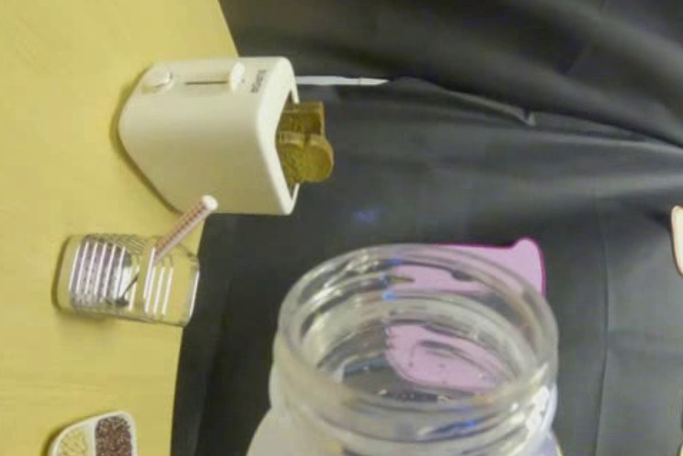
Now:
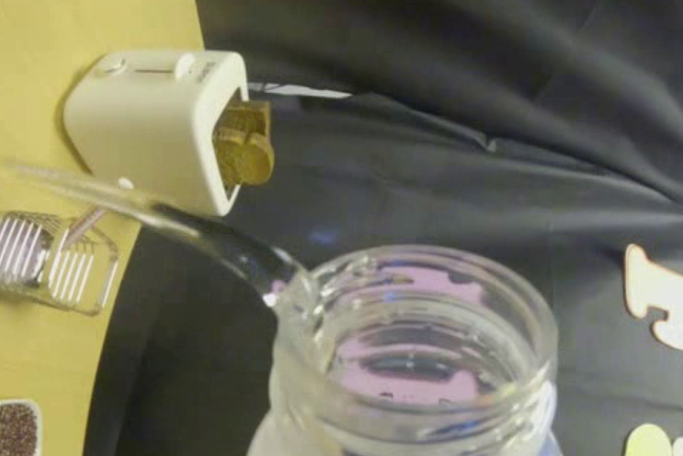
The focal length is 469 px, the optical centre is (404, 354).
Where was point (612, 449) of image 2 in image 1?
[673, 408]
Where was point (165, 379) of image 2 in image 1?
[243, 374]
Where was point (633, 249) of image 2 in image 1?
[678, 211]
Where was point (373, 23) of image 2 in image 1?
[399, 10]
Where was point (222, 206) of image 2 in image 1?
[287, 206]
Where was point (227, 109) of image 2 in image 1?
[284, 113]
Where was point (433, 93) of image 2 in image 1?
[467, 73]
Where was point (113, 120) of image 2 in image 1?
[172, 135]
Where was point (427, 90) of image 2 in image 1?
[461, 71]
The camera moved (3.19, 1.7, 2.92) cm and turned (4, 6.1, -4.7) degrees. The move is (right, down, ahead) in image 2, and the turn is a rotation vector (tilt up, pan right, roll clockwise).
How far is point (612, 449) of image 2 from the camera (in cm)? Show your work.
Match in image 1: (673, 408)
Lens distortion: too large to triangulate
Depth: about 80.7 cm
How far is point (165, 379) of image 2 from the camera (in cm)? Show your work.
Match in image 1: (243, 374)
Lens distortion: too large to triangulate
Depth: about 65.9 cm
